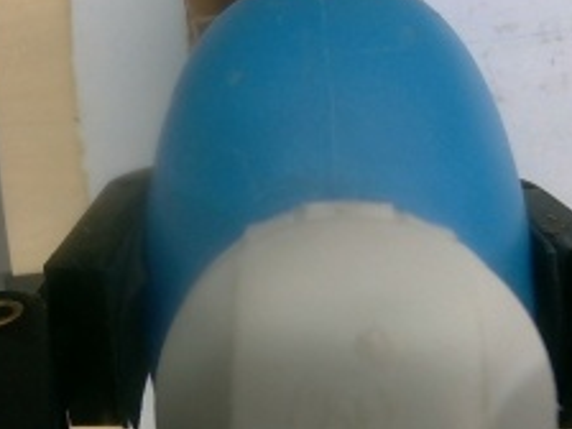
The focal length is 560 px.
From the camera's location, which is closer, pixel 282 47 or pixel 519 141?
pixel 282 47

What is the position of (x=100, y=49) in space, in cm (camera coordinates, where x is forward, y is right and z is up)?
(42.6, -14.6, 13.0)

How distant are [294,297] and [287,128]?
27 millimetres

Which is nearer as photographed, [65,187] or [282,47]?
[282,47]

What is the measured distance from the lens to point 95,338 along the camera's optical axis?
2.95 inches

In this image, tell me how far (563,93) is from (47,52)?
0.397 meters

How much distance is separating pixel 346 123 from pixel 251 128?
1.3 centimetres

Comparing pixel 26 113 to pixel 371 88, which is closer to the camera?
pixel 371 88

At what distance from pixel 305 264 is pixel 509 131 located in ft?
1.245

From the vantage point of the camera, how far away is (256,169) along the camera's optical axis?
7.6 centimetres

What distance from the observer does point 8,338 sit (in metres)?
0.067

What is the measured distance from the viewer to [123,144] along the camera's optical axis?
0.431 m

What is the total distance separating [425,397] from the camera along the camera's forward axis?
0.057 metres

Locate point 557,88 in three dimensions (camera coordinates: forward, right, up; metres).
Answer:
(0.396, 0.192, 0.090)

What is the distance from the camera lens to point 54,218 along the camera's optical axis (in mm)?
453

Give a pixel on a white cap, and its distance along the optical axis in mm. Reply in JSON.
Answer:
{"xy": [353, 363], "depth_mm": 57}

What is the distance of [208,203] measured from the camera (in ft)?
0.256

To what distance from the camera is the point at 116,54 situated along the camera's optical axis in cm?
42.6
